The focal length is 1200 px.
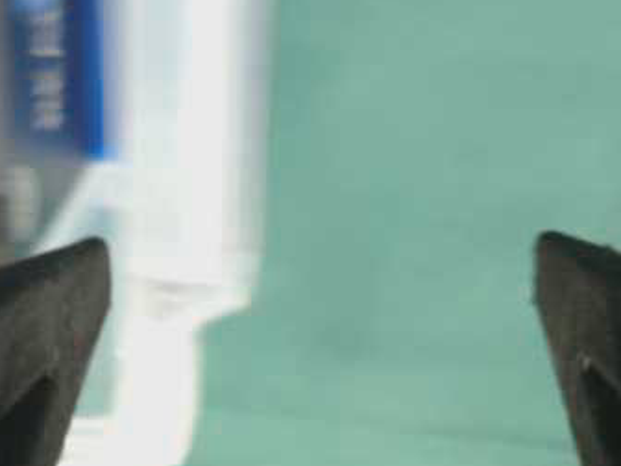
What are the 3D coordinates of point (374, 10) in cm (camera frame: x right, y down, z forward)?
(2.0, -7.1, 38.4)

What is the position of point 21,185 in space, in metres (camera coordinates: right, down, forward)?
(-0.073, -0.012, 0.304)

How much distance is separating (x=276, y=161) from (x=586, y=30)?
0.111 metres

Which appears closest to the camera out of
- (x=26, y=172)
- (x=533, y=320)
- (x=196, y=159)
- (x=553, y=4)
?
(x=196, y=159)

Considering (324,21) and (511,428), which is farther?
(511,428)

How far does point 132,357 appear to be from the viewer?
0.258 m

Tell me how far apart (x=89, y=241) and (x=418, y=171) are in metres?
0.260

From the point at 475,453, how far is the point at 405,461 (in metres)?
0.027

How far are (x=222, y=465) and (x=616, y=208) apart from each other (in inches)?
7.02

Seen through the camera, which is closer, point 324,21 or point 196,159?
point 196,159

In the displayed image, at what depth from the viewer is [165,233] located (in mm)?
244

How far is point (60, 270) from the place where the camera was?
0.140 metres

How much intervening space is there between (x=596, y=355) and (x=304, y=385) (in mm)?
317

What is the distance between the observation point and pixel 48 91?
31.5cm

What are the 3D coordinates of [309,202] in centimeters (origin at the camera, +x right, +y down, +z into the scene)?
(0.0, -1.1, 41.4)

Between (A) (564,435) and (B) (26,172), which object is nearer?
(B) (26,172)

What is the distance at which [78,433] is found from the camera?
0.272 metres

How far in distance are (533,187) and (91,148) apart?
0.490ft

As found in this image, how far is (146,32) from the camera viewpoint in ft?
0.742

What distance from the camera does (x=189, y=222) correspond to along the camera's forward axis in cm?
24.3

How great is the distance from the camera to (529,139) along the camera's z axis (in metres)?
0.401

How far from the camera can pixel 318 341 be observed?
1.439ft

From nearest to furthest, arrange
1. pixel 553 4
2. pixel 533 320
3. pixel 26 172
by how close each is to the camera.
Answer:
1. pixel 26 172
2. pixel 553 4
3. pixel 533 320
